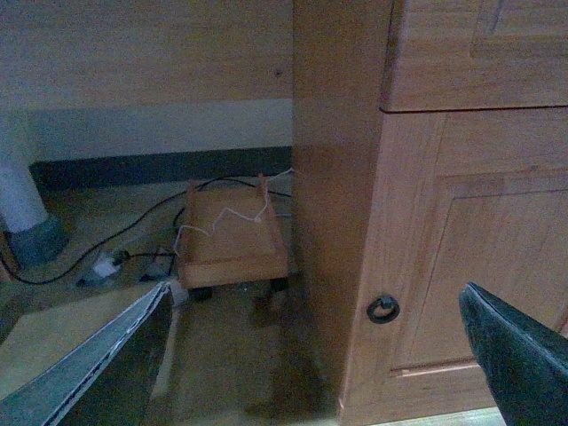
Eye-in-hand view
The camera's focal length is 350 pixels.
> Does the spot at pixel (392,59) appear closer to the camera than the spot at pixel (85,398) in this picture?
no
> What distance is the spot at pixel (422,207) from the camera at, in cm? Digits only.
36.9
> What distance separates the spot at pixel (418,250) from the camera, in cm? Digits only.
40.1
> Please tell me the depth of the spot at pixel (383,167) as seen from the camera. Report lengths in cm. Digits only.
33.8
